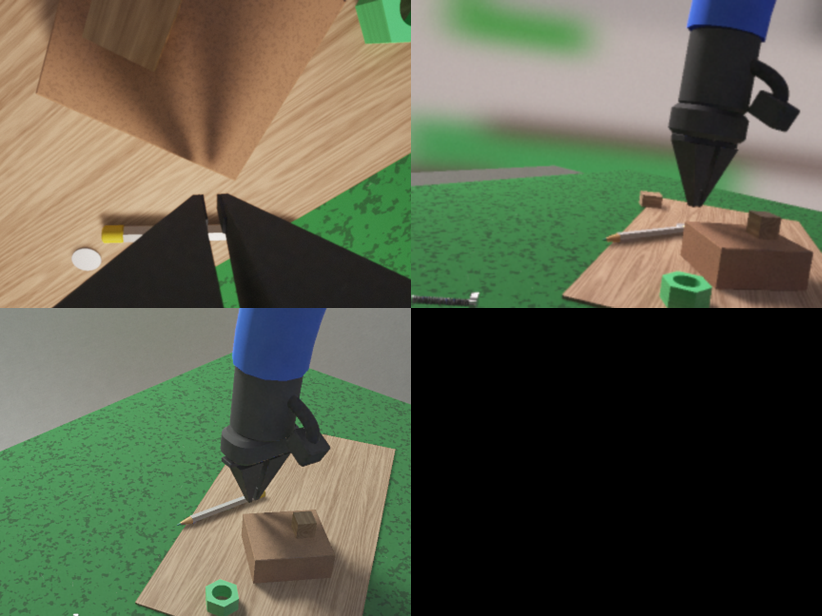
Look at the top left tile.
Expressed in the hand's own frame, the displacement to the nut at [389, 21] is 8 centimeters to the right, 7 centimeters up and 3 centimeters forward.
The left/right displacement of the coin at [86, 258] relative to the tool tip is 7 centimeters to the left.
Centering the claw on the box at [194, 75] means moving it 1 centimeter to the left and 5 centimeters up.
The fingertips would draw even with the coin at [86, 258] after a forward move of 4 centimeters.
